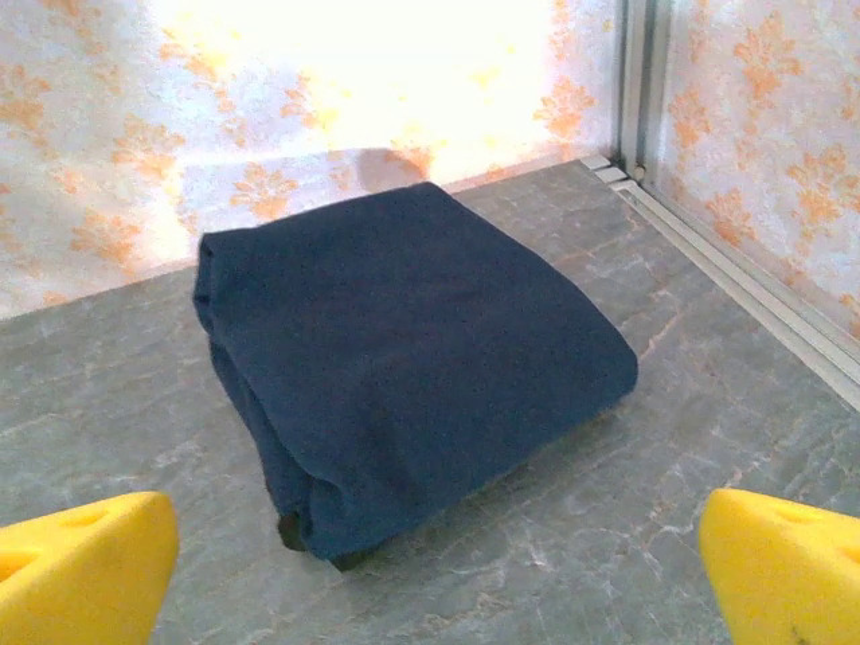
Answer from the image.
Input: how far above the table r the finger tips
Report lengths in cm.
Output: 14.2 cm
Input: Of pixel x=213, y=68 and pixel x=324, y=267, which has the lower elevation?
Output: pixel x=324, y=267
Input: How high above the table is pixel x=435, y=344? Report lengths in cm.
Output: 5.4 cm
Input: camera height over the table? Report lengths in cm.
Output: 22.8 cm
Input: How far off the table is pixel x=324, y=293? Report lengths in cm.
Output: 6.2 cm
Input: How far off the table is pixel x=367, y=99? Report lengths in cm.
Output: 9.1 cm
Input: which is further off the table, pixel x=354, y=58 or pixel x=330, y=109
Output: pixel x=354, y=58
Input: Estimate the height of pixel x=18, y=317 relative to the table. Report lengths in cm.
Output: 0.0 cm
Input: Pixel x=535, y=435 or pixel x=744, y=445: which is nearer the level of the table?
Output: pixel x=744, y=445
